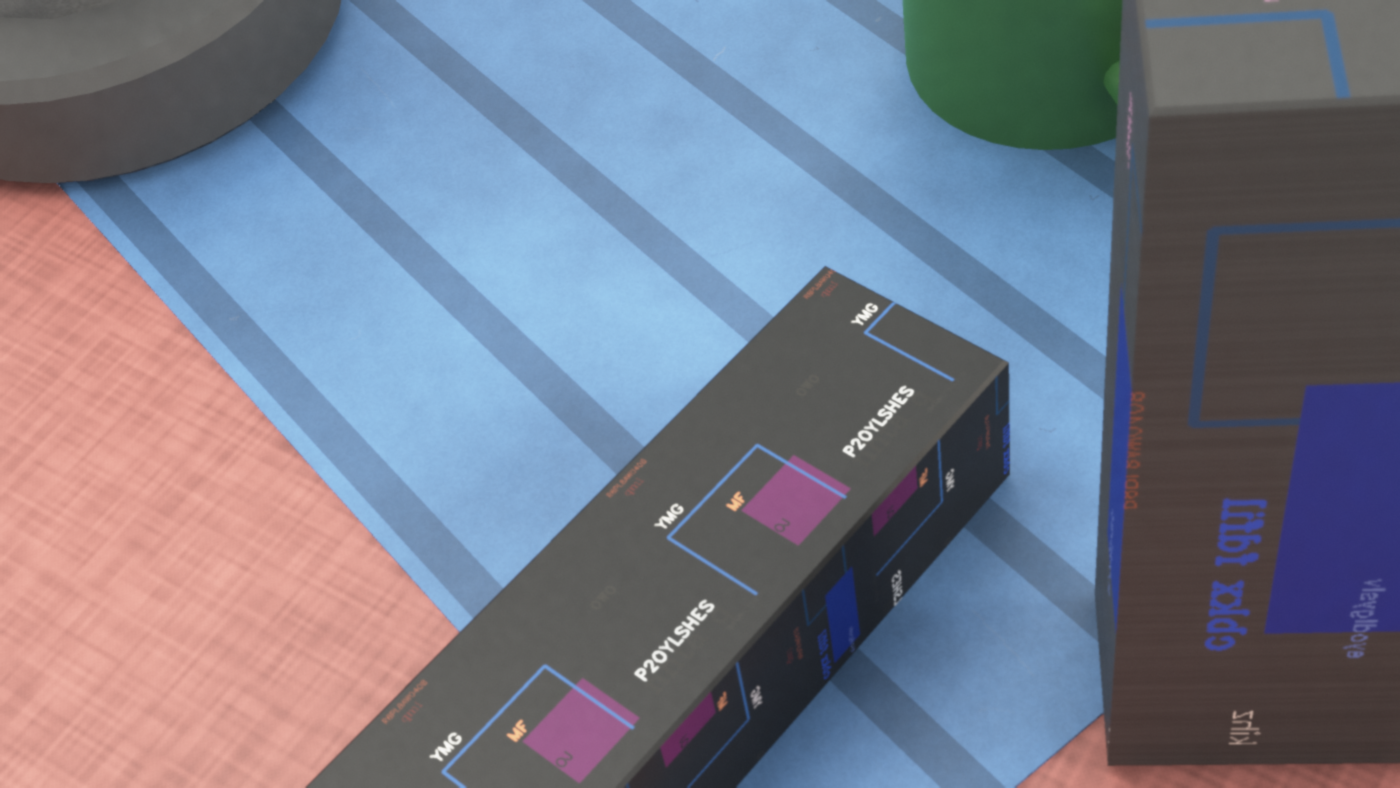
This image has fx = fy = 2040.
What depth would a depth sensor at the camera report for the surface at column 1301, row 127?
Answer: 25 cm
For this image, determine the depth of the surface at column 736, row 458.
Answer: 39 cm
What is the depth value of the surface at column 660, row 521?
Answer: 38 cm
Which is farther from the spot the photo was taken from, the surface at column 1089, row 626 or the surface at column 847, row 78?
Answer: the surface at column 847, row 78
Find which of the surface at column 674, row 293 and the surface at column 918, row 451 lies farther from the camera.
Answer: the surface at column 674, row 293
